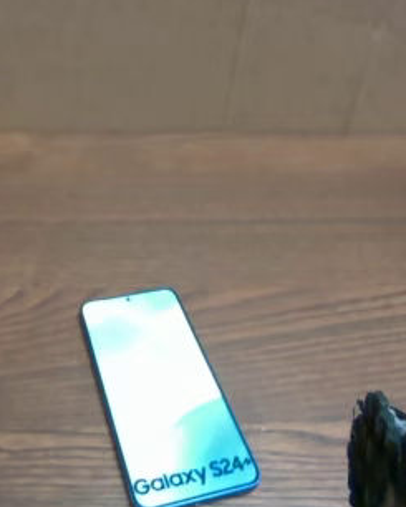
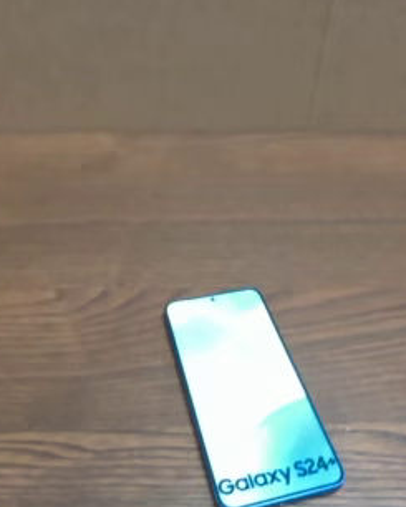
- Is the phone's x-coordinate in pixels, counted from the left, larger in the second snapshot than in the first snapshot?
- Yes.
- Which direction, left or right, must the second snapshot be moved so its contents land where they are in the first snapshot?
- Left.
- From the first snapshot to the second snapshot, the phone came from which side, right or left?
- Left.
